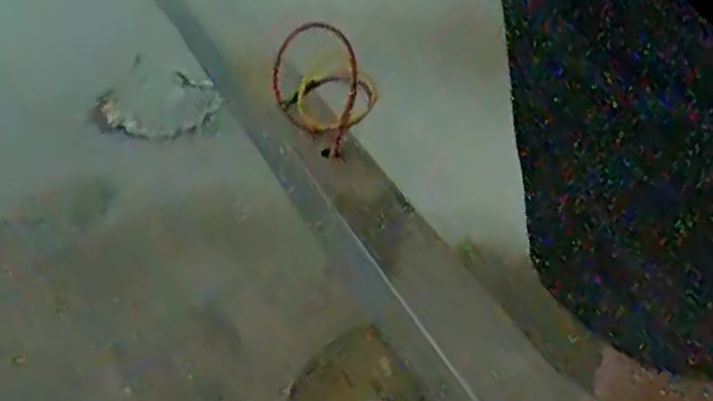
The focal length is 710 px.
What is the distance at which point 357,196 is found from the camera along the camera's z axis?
1.668 ft

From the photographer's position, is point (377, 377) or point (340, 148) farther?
point (340, 148)

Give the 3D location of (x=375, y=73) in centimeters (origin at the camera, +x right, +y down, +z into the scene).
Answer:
(1.3, -8.7, 48.8)

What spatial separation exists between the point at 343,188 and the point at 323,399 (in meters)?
0.158

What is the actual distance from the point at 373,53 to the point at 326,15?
5.1 centimetres

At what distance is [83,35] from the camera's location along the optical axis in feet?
0.797

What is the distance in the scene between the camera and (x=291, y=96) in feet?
1.577

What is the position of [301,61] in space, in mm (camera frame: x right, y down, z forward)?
(-36, -92, 471)

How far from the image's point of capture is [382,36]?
477 mm

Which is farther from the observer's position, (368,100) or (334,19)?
(368,100)

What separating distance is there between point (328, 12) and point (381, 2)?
1.89 inches

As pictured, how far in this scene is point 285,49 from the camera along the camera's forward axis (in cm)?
46.6

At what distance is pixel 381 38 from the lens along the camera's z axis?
47.8 centimetres

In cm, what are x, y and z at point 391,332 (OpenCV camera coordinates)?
(2.1, 7.8, 41.7)

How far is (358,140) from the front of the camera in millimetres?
496

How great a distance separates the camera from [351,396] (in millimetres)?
396

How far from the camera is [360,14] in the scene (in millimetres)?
458

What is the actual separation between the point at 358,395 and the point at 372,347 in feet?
0.094

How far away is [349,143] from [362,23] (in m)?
0.081
